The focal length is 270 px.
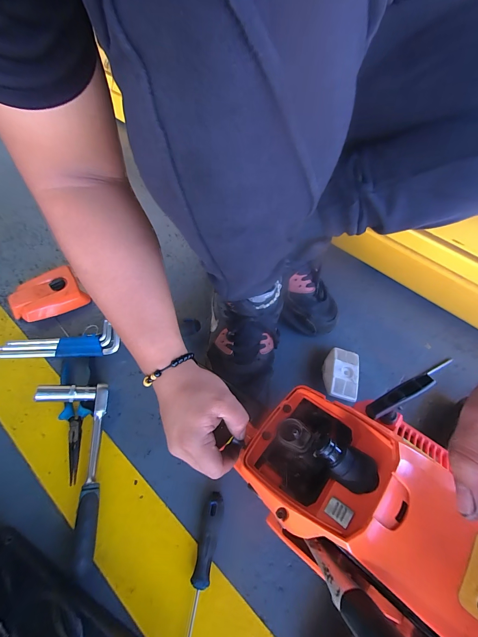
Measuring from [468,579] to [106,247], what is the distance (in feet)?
1.30

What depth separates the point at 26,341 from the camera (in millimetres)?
485

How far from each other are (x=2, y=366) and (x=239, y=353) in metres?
0.42

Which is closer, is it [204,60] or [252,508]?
[204,60]

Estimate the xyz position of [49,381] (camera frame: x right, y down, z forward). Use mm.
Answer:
(-329, 109, 474)

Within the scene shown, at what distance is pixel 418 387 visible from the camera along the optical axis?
283 millimetres

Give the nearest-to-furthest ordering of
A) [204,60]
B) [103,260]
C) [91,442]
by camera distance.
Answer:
[204,60] → [103,260] → [91,442]

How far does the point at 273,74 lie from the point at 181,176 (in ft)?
0.23

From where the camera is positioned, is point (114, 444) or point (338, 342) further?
point (338, 342)

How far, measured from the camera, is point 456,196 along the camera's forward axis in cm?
32.5

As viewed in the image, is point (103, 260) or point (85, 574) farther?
point (85, 574)

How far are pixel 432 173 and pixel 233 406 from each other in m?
0.35

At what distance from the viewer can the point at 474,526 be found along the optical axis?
204 millimetres

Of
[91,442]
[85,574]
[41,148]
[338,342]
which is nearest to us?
[41,148]

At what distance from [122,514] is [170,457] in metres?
0.09

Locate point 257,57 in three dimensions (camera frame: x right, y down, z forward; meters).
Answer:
(0.007, -0.104, 0.109)

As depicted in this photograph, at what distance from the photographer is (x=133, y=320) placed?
28.8 cm

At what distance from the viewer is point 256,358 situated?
0.42m

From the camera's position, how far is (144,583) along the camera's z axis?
0.35 m

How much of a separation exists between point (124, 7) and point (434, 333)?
59.8 centimetres

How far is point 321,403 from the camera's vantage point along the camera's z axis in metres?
0.30

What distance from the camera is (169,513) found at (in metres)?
0.39

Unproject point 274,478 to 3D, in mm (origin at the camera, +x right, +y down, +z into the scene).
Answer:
(36, 161, 274)
